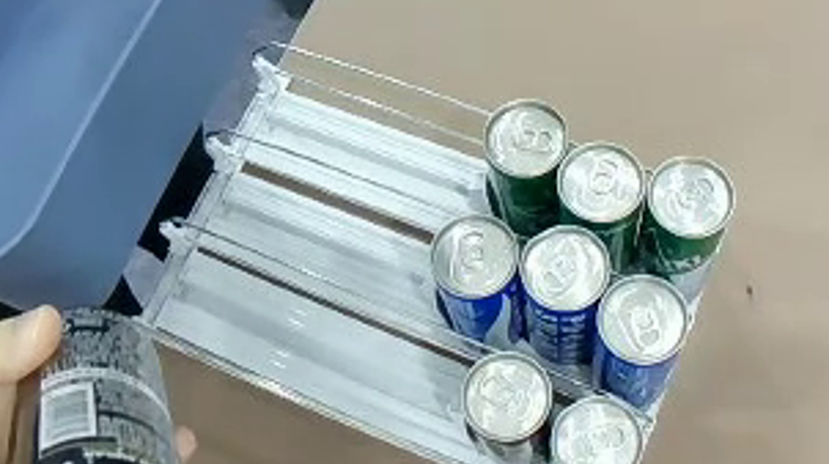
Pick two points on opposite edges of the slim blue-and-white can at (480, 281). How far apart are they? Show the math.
Physical size ≈ 4.7 cm
Endpoints: (436, 284), (518, 279)
Size in pixels = √((518 − 436)² + (284 − 279)²) = 82 px
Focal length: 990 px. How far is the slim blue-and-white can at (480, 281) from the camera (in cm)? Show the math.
Distance = focal length × physical size ÷ size in pixels = 990 × 4.7 ÷ 82 = 56.7 cm
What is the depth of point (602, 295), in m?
0.549
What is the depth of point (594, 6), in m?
0.777
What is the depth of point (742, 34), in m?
0.759
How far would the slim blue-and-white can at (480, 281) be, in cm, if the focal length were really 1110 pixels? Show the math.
Distance = focal length × physical size ÷ size in pixels = 1110 × 4.7 ÷ 82 = 63.6 cm
